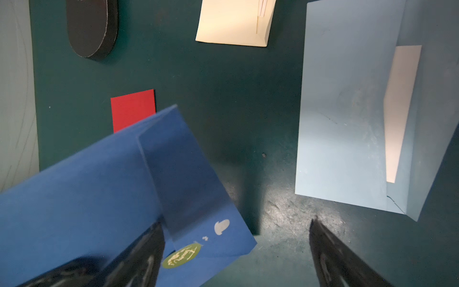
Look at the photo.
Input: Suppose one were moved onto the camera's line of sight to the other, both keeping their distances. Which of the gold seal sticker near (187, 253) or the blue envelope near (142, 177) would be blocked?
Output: The gold seal sticker
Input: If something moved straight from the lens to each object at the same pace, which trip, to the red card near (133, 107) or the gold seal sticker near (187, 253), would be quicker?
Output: The gold seal sticker
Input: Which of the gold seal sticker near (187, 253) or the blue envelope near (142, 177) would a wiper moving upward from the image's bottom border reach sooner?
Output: The gold seal sticker
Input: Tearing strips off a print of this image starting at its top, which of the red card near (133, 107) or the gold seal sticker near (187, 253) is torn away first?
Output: The red card
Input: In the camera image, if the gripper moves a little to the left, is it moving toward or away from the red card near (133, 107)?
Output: Toward
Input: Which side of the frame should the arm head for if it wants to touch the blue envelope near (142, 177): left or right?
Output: Left
